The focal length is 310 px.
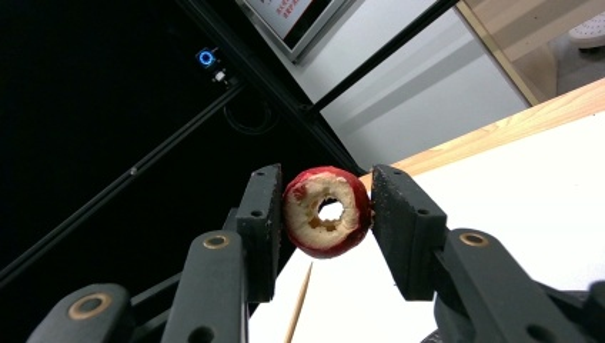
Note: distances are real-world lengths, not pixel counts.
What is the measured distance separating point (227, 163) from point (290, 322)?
3.598 feet

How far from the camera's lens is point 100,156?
112.5cm

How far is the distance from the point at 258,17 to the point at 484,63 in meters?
1.11

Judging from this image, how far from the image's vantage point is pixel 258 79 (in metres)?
1.45

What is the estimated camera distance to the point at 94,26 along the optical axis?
121.4cm

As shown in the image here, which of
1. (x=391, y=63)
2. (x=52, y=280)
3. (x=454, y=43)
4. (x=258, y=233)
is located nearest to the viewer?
(x=258, y=233)

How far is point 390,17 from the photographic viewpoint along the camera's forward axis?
1.34 m

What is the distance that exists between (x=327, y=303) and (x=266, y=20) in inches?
63.32

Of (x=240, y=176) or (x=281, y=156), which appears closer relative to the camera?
(x=240, y=176)

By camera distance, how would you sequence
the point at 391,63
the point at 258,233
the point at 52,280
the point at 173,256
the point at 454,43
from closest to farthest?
1. the point at 258,233
2. the point at 52,280
3. the point at 173,256
4. the point at 454,43
5. the point at 391,63

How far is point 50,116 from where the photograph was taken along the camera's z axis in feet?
3.50

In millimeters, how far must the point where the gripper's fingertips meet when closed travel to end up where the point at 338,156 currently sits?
1491

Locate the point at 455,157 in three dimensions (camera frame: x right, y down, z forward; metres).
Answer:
(0.203, -0.018, 0.407)

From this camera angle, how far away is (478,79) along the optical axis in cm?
130.2

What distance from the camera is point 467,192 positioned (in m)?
0.32

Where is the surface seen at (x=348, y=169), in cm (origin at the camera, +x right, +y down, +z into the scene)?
(24.2, -1.0, 160.1)

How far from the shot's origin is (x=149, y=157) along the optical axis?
1.19m

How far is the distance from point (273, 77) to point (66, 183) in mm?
941

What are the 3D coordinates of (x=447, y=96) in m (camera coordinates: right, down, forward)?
(0.665, -0.341, 1.412)

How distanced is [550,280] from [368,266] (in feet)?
0.59

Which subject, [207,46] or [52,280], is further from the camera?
[207,46]

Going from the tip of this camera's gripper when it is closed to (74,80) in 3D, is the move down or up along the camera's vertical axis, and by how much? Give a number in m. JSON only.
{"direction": "up", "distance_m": 0.340}

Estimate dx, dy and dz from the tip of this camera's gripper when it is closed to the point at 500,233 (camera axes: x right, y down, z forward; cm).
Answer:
(15.0, 4.3, 13.5)

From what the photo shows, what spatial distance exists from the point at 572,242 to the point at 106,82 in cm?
141.7

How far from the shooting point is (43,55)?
3.598ft

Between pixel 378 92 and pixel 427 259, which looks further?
pixel 378 92

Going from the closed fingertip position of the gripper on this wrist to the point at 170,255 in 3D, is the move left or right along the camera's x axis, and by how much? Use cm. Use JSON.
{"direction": "left", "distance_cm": 50.6}
